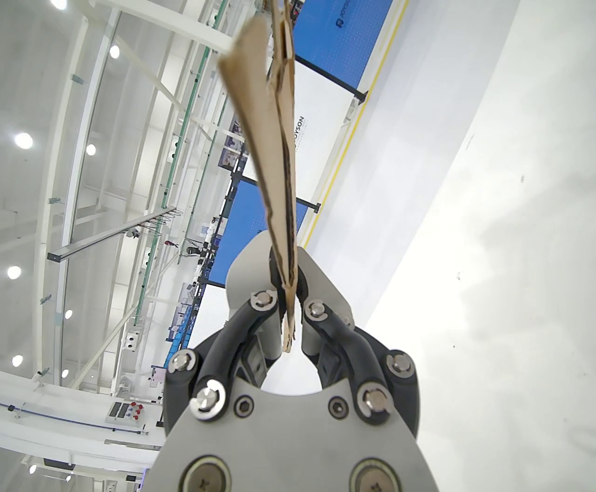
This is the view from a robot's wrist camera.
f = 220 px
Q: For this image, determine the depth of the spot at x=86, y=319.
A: Roughly 4.36 m.
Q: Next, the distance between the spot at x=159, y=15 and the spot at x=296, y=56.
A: About 2.04 m, straight-line.
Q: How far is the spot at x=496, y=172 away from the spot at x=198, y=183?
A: It's about 5.41 m.
